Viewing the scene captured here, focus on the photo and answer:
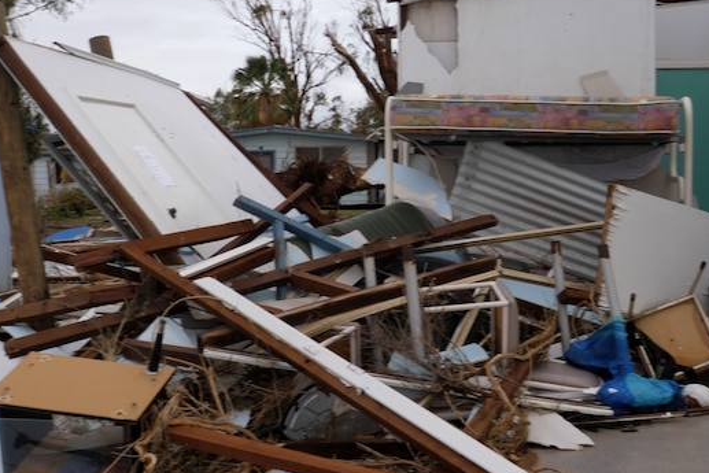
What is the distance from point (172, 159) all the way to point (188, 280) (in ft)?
7.12

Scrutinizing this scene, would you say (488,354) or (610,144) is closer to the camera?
(488,354)

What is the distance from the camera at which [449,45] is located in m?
8.90

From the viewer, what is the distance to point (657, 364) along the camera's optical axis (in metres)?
6.16

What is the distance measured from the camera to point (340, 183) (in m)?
19.9

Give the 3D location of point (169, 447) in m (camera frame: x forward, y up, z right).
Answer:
(4.32, -0.89, -0.78)

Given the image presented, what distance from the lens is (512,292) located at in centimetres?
640

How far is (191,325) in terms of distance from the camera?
18.8ft

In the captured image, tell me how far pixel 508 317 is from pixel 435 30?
393 cm

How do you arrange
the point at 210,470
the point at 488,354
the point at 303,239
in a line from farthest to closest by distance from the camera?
the point at 303,239, the point at 488,354, the point at 210,470

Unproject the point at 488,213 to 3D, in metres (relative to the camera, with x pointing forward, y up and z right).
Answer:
(8.05, 0.19, 1.07)

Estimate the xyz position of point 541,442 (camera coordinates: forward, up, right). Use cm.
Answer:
(488, -100, 90)

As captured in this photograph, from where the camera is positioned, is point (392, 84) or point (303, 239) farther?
point (392, 84)

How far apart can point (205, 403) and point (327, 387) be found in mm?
649

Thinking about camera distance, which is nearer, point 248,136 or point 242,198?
point 242,198

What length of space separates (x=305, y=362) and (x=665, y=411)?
87.0 inches

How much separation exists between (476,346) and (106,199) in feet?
8.21

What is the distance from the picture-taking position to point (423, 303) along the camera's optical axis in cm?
573

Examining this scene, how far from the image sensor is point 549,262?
756cm

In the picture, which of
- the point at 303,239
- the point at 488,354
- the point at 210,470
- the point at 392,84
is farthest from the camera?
the point at 392,84

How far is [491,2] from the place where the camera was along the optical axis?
874cm

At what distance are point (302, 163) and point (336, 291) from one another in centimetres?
1398

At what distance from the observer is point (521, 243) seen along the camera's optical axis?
7.80m
